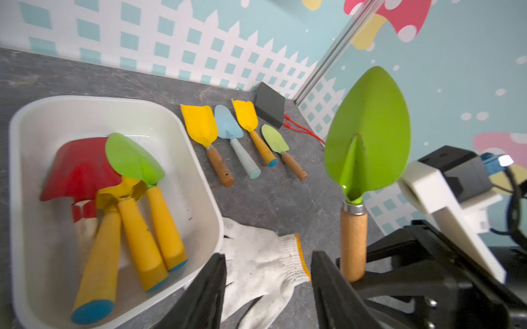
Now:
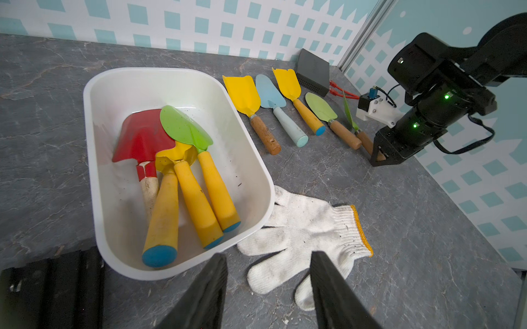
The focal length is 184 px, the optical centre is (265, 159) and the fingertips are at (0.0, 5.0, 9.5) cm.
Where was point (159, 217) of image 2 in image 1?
[95, 266]
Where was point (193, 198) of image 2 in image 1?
[137, 239]
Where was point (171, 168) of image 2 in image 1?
[115, 205]
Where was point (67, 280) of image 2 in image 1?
out of view
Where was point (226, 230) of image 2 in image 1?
[171, 270]
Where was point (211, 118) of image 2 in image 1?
[164, 147]
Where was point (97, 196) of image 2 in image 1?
[19, 244]
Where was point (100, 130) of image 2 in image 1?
[27, 162]
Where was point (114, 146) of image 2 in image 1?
[44, 180]
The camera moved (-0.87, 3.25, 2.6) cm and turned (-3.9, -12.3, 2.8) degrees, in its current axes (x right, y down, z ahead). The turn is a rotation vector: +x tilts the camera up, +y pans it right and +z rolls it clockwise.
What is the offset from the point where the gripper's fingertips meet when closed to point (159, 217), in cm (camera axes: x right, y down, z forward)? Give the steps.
Match in image 1: (95, 266)
Lens distortion: small, but non-square pixels can throw off triangulation
Depth by eye ≈ 17.1 cm
Right of the camera ≈ -9.9 cm
Down from the camera ≈ 5.0 cm
From the fingertips = (right, down, depth) − fingertips = (-9.9, 5.0, 17.1) − (0.0, 5.0, 9.5) = (-9.9, 0.0, 7.6) cm
Between the fingers? no
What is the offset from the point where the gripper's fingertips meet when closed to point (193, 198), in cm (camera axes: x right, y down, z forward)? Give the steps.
Match in image 1: (137, 239)
Lens distortion: small, but non-square pixels can throw off triangulation
Depth by eye ≈ 21.3 cm
Right of the camera ≈ -8.4 cm
Down from the camera ≈ 4.3 cm
From the fingertips = (right, down, depth) − fingertips = (-8.4, 4.3, 21.3) − (0.0, 5.0, 9.5) = (-8.4, -0.7, 11.8) cm
Between the fingers? no
